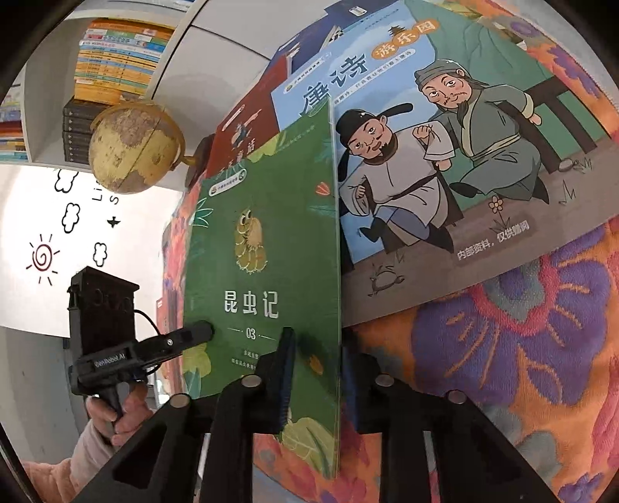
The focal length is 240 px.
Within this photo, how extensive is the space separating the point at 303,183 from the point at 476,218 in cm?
9.3

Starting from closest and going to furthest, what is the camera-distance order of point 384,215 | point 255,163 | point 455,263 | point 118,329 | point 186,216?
point 455,263 → point 384,215 → point 255,163 → point 118,329 → point 186,216

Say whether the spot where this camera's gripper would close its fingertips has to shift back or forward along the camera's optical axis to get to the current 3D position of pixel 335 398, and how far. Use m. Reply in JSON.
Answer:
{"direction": "back", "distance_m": 0.024}

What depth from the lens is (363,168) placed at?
0.358ft

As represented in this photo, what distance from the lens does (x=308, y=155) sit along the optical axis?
0.422 ft

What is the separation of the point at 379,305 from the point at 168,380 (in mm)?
489

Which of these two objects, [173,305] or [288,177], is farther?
[173,305]

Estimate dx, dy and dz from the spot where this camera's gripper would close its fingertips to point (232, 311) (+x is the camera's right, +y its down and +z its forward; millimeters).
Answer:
(-61, -9, 43)

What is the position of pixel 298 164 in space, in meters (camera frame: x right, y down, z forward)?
(-0.008, -0.066, 0.133)

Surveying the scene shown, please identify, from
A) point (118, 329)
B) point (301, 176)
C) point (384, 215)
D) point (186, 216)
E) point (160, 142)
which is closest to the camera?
point (384, 215)

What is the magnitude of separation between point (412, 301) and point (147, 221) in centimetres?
194.9

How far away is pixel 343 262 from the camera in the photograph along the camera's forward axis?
115 mm

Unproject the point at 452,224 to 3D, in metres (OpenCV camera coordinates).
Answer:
(0.054, -0.019, 0.079)

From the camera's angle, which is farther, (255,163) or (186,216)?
(186,216)

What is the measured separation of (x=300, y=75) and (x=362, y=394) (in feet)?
0.76

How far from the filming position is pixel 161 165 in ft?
1.08

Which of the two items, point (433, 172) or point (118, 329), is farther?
point (118, 329)

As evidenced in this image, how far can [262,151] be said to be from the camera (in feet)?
0.54

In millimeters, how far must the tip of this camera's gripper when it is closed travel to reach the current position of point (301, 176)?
94

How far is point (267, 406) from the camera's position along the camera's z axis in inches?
2.71

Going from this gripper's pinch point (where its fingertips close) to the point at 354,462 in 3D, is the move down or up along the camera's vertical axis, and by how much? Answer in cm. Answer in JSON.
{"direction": "down", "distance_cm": 6.9}

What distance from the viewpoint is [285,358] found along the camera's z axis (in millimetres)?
95

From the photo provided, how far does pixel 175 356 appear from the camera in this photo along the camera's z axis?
0.595 ft

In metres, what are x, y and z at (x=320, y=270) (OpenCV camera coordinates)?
(0.004, -0.002, 0.119)

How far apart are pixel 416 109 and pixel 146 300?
180.0 centimetres

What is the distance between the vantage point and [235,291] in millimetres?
172

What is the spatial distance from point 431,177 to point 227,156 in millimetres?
238
